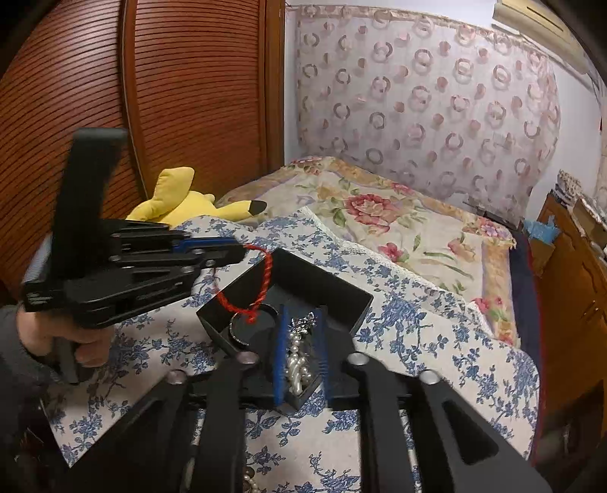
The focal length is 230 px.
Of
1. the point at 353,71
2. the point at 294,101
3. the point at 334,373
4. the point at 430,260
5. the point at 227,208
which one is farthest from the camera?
the point at 294,101

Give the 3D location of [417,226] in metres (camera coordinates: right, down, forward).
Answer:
(0.502, -0.130, 0.926)

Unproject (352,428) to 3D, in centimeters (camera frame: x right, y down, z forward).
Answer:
(4.8, 16.4, 17.4)

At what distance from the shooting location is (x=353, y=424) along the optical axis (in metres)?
0.18

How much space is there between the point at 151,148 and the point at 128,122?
14.5 cm

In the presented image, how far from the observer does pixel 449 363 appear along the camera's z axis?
21.7cm

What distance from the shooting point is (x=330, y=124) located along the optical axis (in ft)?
6.02

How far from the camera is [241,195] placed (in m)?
0.97

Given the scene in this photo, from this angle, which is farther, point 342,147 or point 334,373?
point 342,147

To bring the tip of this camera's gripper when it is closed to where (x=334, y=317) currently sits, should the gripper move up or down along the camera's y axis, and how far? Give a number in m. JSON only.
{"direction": "down", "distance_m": 0.035}

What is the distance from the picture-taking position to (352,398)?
65mm

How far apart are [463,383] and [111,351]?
0.44 m

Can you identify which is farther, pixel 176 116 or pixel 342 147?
pixel 342 147

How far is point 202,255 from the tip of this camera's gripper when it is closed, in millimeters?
87

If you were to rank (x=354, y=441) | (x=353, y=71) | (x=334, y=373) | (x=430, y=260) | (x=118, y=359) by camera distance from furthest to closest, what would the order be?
(x=353, y=71), (x=430, y=260), (x=118, y=359), (x=354, y=441), (x=334, y=373)

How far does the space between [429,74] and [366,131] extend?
760 millimetres

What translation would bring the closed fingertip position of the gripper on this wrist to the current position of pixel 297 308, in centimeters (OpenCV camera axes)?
(-0.7, 2.8, 15.3)

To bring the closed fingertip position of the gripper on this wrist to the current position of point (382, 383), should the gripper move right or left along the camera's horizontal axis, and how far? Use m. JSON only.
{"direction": "right", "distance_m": 0.025}

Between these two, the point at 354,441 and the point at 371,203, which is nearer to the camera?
the point at 354,441

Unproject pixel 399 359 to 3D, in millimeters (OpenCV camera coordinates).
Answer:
(110, 117, 229)

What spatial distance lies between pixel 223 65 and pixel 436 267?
3.920 feet

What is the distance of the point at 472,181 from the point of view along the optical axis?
4.727 feet

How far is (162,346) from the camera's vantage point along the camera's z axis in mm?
230

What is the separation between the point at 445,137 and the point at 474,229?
0.95 m

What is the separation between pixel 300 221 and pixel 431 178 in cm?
148.3

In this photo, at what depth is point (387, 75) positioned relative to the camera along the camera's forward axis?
1323 mm

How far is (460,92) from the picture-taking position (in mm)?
1098
